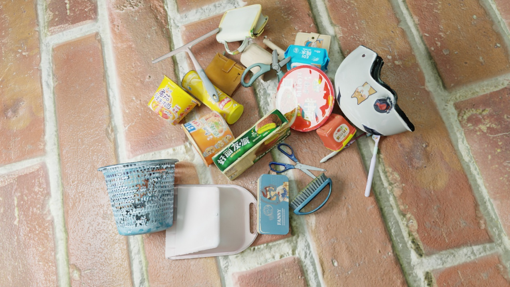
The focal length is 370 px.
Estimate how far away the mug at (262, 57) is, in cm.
117.2
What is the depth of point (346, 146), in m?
1.079
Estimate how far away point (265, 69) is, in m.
1.107
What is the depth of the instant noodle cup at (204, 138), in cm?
109.5
